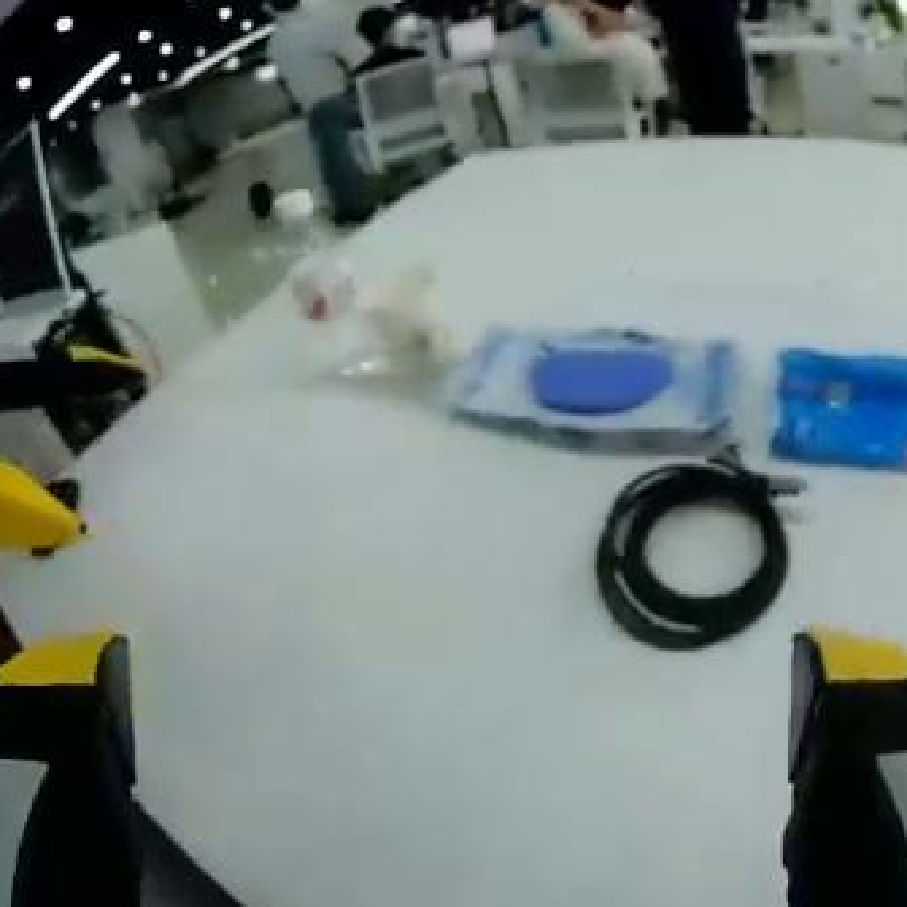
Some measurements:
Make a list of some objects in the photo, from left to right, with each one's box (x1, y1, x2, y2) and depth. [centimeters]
1. clear plastic bag: [275, 192, 462, 402], 48.3 cm
2. white office chair: [356, 59, 454, 173], 272.1 cm
3. blue white wipes pack: [445, 327, 737, 454], 39.3 cm
4. computer monitor: [445, 16, 497, 62], 313.1 cm
5. white office chair: [516, 59, 642, 143], 237.1 cm
6. coiled black cable: [597, 448, 804, 651], 25.1 cm

